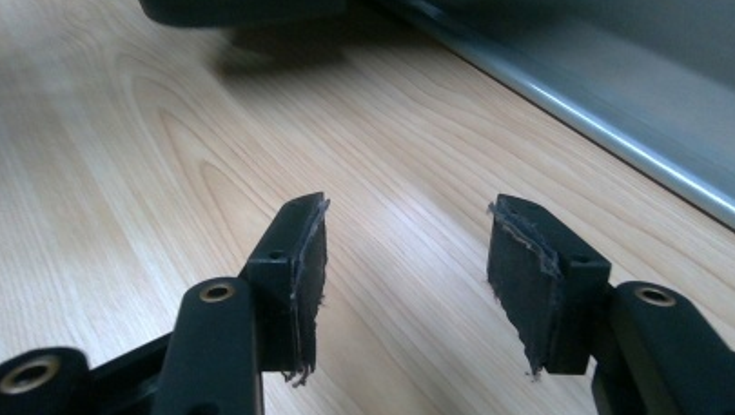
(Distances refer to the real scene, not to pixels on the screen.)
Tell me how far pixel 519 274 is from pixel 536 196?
10.5cm

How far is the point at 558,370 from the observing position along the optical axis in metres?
0.08

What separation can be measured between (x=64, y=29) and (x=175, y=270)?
21.3 centimetres

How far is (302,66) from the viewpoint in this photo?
0.770 feet

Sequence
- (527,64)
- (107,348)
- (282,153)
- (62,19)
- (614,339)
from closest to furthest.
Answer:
(614,339) < (107,348) < (282,153) < (527,64) < (62,19)

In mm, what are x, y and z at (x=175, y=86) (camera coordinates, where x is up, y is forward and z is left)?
(71, 229, 112)

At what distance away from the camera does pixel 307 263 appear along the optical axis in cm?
8.3

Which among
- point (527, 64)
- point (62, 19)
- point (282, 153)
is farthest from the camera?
point (62, 19)

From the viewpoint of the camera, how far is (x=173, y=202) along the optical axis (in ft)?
0.61

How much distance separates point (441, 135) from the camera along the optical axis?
0.20 metres

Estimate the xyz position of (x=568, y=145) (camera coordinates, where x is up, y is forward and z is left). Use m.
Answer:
(0.031, 0.196, -0.101)

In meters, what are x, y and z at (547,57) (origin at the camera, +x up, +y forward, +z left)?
(0.088, 0.228, -0.104)

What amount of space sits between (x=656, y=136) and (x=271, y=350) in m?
0.21

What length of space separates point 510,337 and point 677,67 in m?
0.19

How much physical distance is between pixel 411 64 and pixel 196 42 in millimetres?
137

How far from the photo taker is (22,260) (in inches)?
6.77

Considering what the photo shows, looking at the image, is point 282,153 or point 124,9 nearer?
point 282,153

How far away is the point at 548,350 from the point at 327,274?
0.331 feet

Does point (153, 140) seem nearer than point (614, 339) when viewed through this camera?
No

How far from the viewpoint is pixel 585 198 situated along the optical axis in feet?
0.59

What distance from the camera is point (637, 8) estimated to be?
248 millimetres

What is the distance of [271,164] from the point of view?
196 mm

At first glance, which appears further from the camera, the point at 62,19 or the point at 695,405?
the point at 62,19
